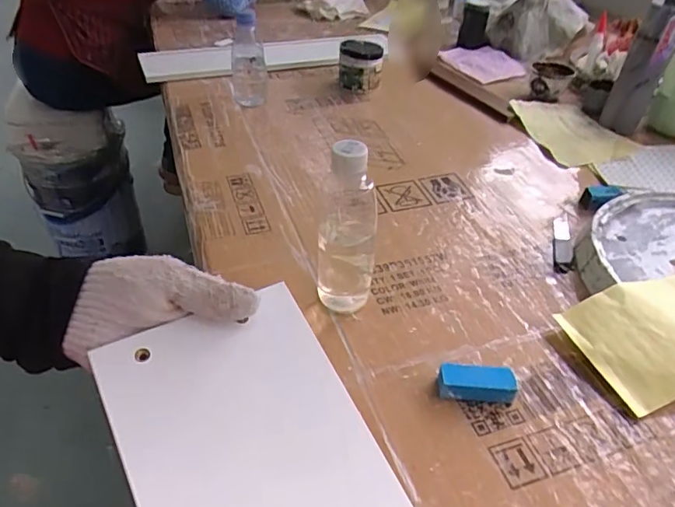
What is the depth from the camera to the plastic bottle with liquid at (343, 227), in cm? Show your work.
Edges: (353, 139), (342, 313)
True size parallel to the image plane ≈ 16.6 cm
Size in the image = √((353 − 342)² + (313 − 139)²) = 174 px
Focal length ≈ 510 px
Depth = focal length × true size / size in the image = 510 × 16.6 / 174 = 48.7 cm
